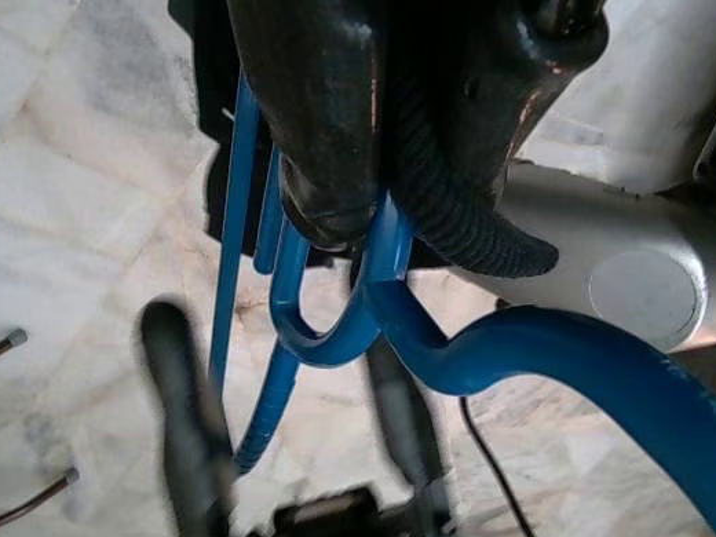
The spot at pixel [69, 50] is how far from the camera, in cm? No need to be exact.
76

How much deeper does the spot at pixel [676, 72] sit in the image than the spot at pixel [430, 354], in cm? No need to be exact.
89

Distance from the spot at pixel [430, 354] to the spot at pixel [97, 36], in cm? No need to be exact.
85

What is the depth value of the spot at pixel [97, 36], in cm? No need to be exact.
76

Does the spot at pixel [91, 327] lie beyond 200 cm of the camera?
No.

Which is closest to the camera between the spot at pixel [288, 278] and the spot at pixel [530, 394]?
spot at pixel [288, 278]

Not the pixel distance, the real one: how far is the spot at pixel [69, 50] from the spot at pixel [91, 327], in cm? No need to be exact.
50

